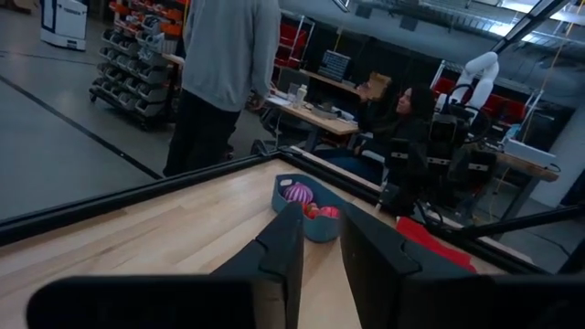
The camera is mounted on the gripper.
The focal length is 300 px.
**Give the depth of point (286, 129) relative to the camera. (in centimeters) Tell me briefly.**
Looking through the camera, point (286, 129) is about 322cm away.

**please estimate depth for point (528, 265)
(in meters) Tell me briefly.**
Point (528, 265) has a depth from the camera of 0.70m.

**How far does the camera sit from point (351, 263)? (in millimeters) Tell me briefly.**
From where the picture was taken, point (351, 263) is about 89mm away.

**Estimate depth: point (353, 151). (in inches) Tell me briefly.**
Relative to the camera, point (353, 151) sits at a depth of 89in.

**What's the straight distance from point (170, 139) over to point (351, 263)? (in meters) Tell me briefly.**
A straight line from point (170, 139) to point (351, 263) would be 2.97m long.

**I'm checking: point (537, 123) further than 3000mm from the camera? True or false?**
True.

